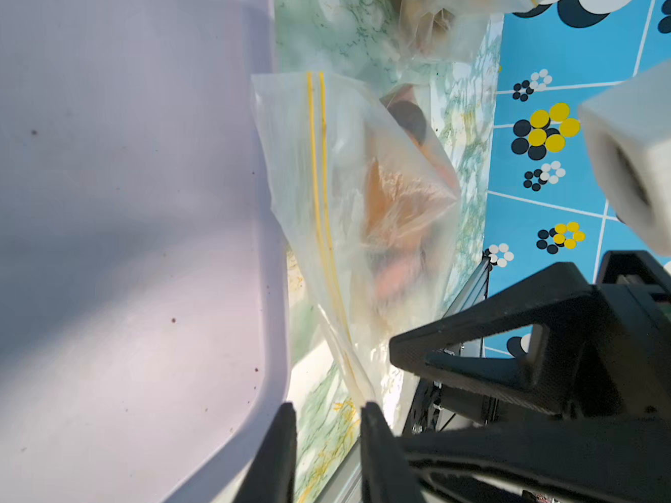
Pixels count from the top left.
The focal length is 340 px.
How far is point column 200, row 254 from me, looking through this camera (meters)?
around 0.137 meters
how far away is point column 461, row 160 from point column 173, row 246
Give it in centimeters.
around 40.7 centimeters
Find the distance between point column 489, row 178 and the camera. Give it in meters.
around 0.669 meters
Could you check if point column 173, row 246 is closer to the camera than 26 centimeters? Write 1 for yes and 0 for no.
1
